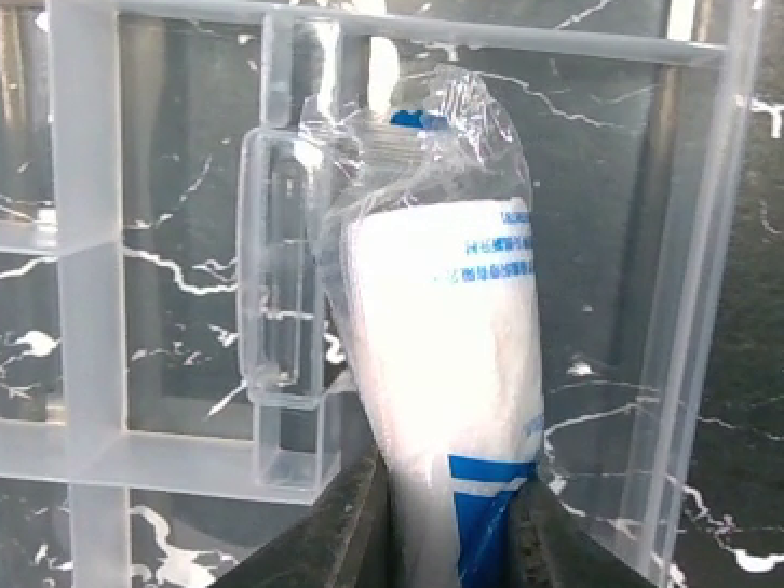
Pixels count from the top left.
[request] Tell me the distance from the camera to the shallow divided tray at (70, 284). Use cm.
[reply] 17.0
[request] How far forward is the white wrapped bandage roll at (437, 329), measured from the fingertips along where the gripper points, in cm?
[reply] 0.6
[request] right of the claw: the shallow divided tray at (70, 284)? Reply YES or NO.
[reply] NO
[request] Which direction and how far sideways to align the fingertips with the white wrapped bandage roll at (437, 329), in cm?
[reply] left 0.2
